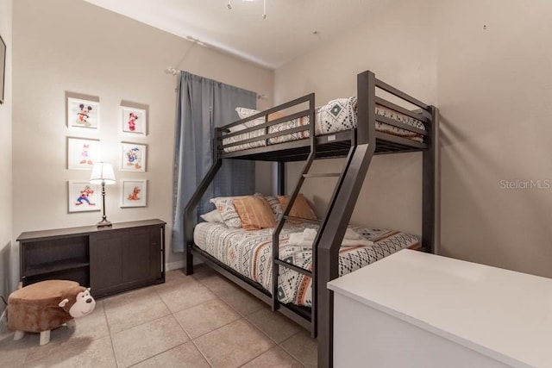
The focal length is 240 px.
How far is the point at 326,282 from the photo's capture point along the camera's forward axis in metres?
1.15

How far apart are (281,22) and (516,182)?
106 inches

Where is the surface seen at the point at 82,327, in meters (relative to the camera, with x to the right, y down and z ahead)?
(-1.45, 1.08, 1.77)

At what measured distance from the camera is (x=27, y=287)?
171 cm

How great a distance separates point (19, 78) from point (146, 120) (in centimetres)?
103

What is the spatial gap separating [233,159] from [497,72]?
271cm

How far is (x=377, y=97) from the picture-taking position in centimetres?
153

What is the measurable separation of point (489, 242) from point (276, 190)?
8.42 feet

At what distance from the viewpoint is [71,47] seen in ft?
7.64

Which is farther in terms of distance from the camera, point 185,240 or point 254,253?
point 185,240

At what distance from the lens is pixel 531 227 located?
170cm

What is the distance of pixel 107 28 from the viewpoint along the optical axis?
2516mm

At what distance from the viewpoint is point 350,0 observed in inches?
93.1

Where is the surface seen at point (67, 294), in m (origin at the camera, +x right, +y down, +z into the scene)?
(-1.46, 0.77, 1.66)

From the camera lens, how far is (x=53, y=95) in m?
2.24

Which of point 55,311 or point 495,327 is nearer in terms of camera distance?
point 495,327

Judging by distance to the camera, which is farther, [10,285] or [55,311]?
[10,285]

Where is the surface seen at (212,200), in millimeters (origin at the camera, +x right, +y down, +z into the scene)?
(-758, 196, 2822)

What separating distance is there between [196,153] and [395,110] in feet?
7.62

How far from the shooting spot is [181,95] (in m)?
2.91

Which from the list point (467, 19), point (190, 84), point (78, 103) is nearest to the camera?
point (467, 19)

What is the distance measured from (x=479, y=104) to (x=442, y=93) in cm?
30

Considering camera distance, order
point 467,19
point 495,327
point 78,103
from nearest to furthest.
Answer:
point 495,327, point 467,19, point 78,103
